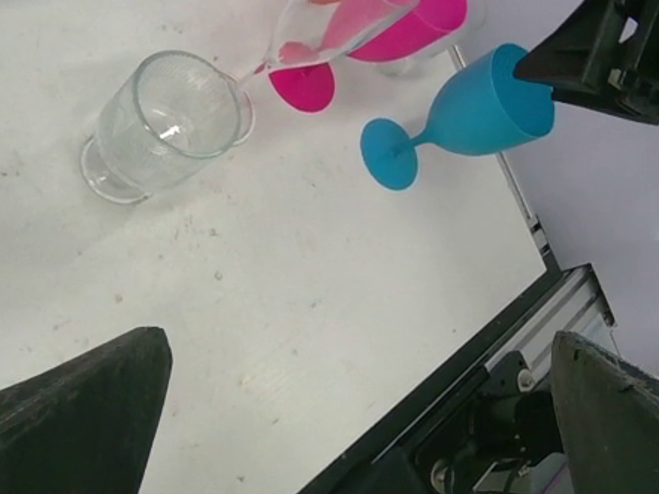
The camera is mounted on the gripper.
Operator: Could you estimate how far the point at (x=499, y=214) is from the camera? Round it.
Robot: 74 cm
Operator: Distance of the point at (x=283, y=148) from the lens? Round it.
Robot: 57 cm
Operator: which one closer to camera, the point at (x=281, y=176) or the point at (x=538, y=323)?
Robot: the point at (x=281, y=176)
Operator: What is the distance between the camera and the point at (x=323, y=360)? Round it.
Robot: 54 cm
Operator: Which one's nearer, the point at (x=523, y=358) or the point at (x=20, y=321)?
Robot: the point at (x=20, y=321)
